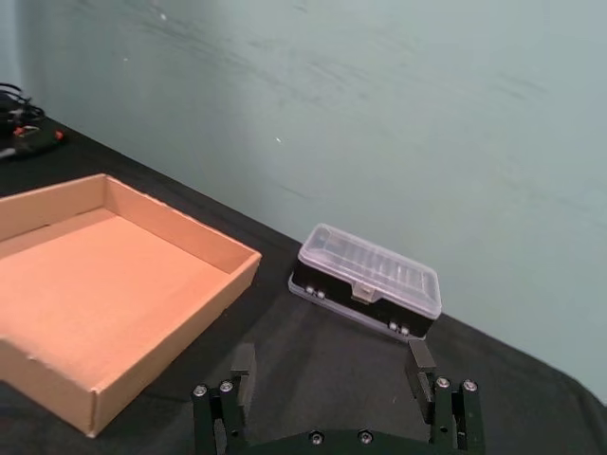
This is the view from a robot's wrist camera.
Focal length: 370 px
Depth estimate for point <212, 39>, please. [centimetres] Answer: 73.3 centimetres
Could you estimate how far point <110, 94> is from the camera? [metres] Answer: 0.870 metres
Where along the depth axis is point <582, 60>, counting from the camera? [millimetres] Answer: 534 millimetres
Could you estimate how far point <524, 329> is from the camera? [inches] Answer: 27.1 inches
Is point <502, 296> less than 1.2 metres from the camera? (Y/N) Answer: Y
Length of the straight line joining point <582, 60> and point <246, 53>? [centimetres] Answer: 55.3 centimetres
